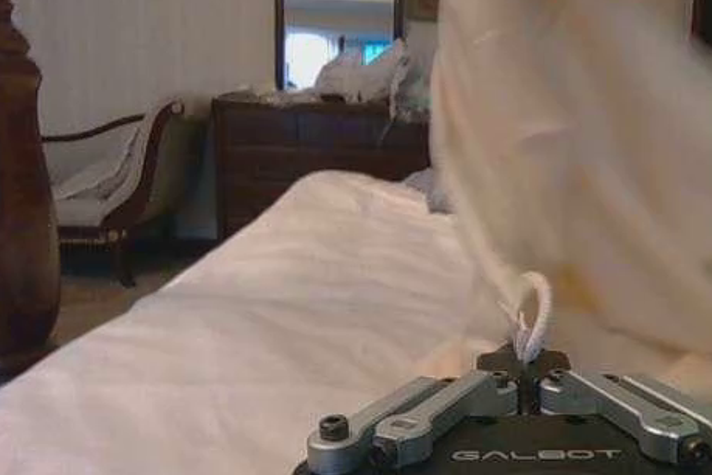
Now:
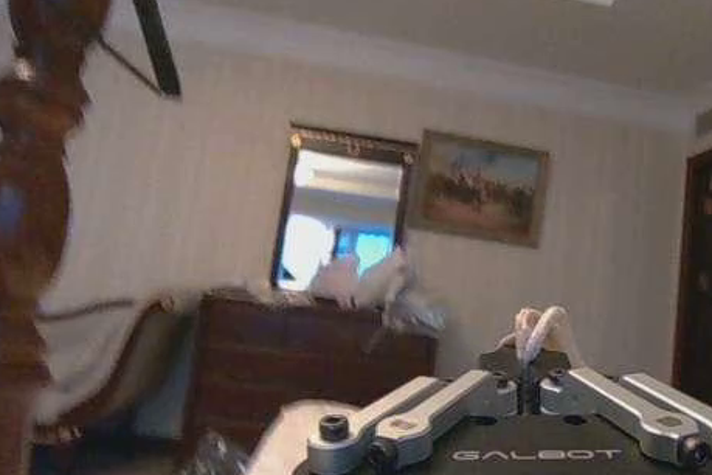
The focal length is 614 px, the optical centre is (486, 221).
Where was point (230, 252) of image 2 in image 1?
[232, 59]
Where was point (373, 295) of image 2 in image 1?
[378, 88]
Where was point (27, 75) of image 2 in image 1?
out of view
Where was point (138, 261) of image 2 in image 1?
[144, 75]
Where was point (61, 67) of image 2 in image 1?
out of view
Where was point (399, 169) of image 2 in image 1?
out of view
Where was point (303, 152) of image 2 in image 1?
out of view
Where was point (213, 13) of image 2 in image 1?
out of view
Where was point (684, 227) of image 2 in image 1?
out of view
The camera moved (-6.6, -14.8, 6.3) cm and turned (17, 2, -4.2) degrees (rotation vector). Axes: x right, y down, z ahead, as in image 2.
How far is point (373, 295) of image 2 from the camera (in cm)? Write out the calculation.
Match in image 1: (378, 88)
Lens distortion: small
Without the rotation = (378, 88) rotated by (-17, -2, 4.2) degrees = (361, 264)
Disparity in y = 264 - 295 = -31 px
Pixels from centre = 264 - 221 = 43 px
Depth = (focal length × move down - pixels from centre × move ahead) / disparity = (614 × (-14.8) - 43 × 6.3) / (-31) = (-9087.2 - 270.9) / (-31) = -9358.1 / (-31) = 301.9 cm
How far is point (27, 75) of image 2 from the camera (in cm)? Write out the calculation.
Match in image 1: out of view, so can't triangulate
Depth by eye ≈ 54.9 cm
